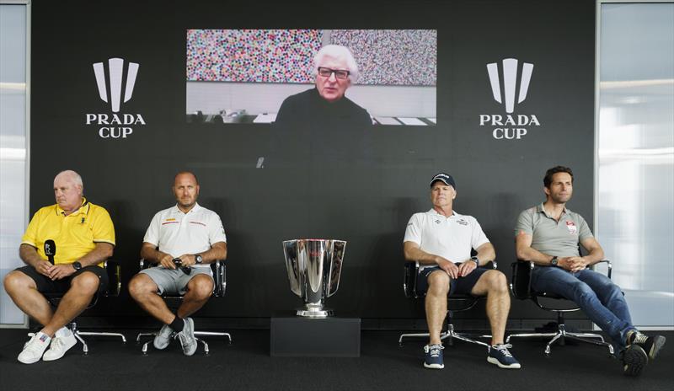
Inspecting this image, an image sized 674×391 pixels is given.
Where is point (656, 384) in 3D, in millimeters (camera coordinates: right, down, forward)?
(1639, 970, 3410)

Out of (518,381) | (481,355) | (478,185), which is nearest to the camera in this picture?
(518,381)

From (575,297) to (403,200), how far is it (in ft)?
5.22

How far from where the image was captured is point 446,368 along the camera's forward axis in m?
3.78

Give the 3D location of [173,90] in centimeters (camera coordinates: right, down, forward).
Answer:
(-129, -83, 525)

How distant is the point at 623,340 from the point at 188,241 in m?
2.80

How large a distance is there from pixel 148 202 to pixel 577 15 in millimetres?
3691

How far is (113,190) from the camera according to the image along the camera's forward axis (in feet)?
17.1

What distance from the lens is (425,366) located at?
150 inches

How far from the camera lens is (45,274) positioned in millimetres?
4211

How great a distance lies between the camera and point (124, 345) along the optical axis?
175 inches

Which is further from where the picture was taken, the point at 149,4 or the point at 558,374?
the point at 149,4

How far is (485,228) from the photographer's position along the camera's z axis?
5199mm

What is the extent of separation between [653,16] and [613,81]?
622 mm

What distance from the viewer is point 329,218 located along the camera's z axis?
5211 mm

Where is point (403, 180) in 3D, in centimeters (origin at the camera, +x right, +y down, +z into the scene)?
(52, -12, 522)

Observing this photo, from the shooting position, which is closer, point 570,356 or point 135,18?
point 570,356

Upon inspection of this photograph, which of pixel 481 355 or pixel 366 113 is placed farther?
pixel 366 113

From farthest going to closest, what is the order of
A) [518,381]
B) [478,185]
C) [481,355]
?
1. [478,185]
2. [481,355]
3. [518,381]

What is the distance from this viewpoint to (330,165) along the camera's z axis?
5223mm

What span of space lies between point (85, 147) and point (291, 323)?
7.76 ft

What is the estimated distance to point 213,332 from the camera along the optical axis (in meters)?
4.57

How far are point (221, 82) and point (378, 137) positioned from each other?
1.31m
